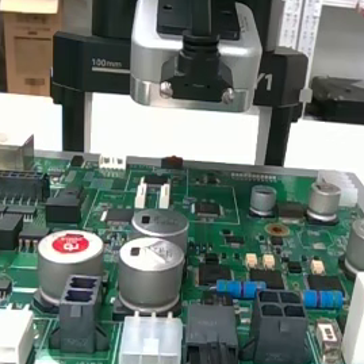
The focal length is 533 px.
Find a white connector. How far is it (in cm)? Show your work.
Location: (153, 351)
Edges: (119, 349), (181, 351)
Size in pixels = √((181 - 119)² + (351 - 349)²) = 62 px
Real size ≈ 1.5 cm
Distance = focal length × real size / size in pixels = 533 × 1.5 / 62 = 12.9 cm
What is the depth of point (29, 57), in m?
2.267
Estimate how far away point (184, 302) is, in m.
0.163
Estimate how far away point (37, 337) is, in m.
0.141
